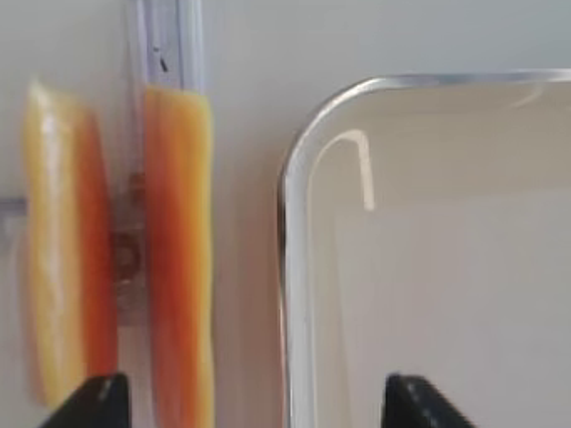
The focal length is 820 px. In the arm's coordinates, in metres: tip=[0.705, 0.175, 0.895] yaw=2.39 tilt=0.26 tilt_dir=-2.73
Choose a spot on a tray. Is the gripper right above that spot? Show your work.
Tray: at (485, 356)
Where the gripper would land: (211, 269)
Offset right in the image: about 0.080 m
Offset up in the image: about -0.029 m
Image right, in the arm's axes = (cos(yaw), sin(yaw)) = (cos(2.39), sin(2.39)) = (-0.731, 0.683)
Image up, in the arm's axes = (-sin(yaw), cos(yaw)) = (-0.683, -0.731)
Move = offset right * image right + offset up * image up = 0.080 * (-0.731, 0.683) + (-0.029) * (-0.683, -0.731) = (-0.039, 0.076) m
New position = tip + move = (0.705, 0.175) + (-0.039, 0.076) = (0.666, 0.251) m
Length of the move = sqrt((-0.039)^2 + 0.076^2) = 0.085 m
Lined up (within 0.02 m)? 0.085 >= 0.02, so no
